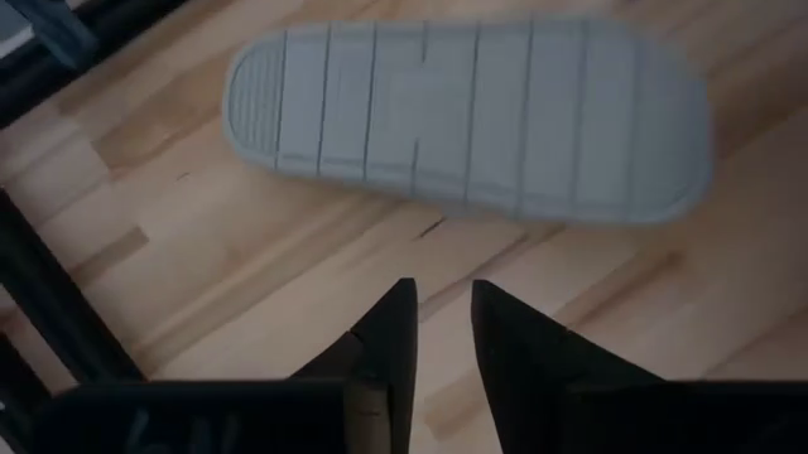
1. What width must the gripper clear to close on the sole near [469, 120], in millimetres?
Probably around 91 millimetres.
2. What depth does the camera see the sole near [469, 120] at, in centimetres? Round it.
It's 20 centimetres away.
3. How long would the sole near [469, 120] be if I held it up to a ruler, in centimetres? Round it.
Probably 26 centimetres.
